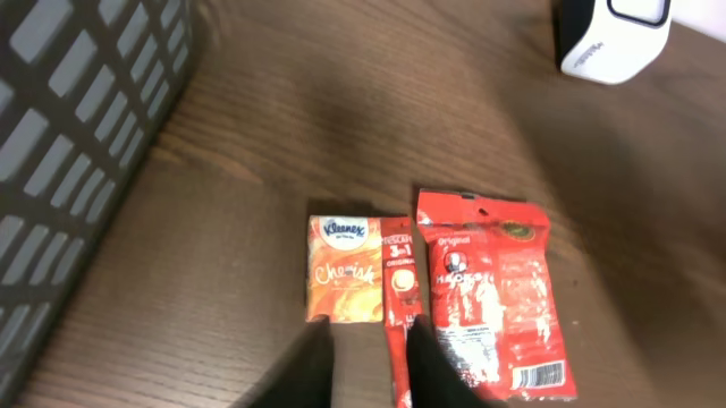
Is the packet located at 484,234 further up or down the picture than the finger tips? up
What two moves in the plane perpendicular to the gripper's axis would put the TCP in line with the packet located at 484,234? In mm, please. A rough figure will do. right 93, then down 74
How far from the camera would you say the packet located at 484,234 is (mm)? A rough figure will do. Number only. 285
